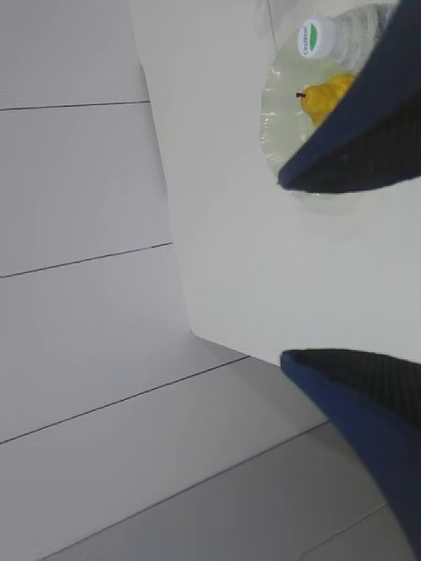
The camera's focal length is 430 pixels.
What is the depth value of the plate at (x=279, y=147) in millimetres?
approx. 664 millimeters
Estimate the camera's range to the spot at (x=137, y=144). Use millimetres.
approx. 1183 millimeters
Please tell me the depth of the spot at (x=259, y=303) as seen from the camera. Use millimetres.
approx. 887 millimeters
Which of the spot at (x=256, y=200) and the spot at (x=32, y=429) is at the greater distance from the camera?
the spot at (x=32, y=429)
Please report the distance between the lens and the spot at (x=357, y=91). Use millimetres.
approx. 81 millimeters
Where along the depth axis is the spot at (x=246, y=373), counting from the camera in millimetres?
approx. 1342 millimeters
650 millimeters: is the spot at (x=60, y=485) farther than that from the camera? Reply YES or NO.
YES
